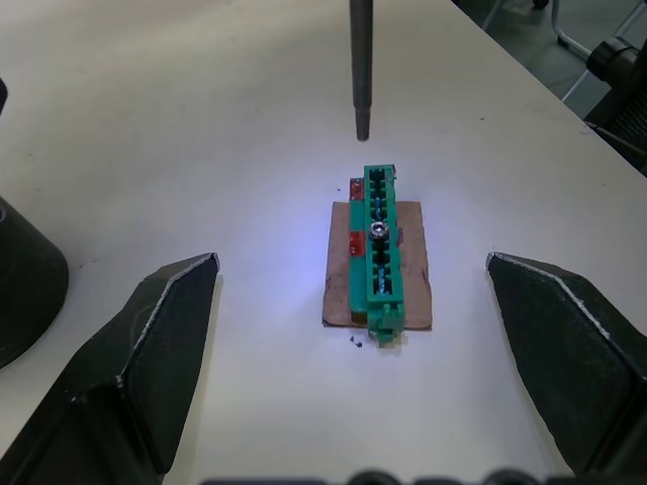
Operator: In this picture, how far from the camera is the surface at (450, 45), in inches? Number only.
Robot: 6.6
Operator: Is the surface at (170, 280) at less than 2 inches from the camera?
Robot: no
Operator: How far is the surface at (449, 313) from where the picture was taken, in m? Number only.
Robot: 0.098
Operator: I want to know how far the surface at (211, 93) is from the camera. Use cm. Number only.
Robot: 16.0
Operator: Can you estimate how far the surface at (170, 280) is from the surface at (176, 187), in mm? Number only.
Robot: 59
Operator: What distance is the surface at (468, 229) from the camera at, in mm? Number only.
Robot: 112
